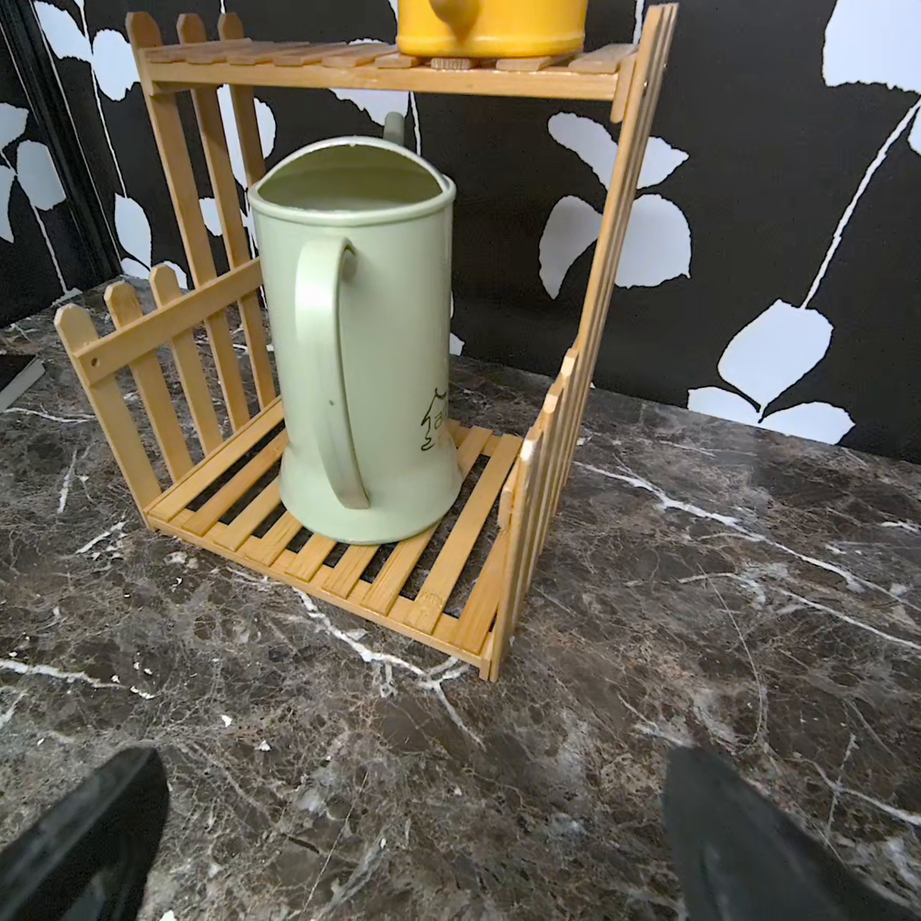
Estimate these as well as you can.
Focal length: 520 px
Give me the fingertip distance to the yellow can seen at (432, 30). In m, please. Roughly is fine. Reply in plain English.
That's about 0.27 m.
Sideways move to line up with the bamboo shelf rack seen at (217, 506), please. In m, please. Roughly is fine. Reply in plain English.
Roughly 0.15 m to the left for the bamboo shelf rack.
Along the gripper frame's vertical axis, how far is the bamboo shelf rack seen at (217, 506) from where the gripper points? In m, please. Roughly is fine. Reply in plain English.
The up/down offset of the bamboo shelf rack seen at (217, 506) from the tool axis, in the tool frame, is 0.11 m down.
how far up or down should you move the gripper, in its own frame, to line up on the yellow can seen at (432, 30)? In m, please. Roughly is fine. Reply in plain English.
The up/down offset of the yellow can seen at (432, 30) from the tool axis, in gripper coordinates, is 0.15 m up.
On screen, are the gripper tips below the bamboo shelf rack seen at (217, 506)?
Yes.
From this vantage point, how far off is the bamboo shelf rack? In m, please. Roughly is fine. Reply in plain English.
Its depth is about 0.40 m.
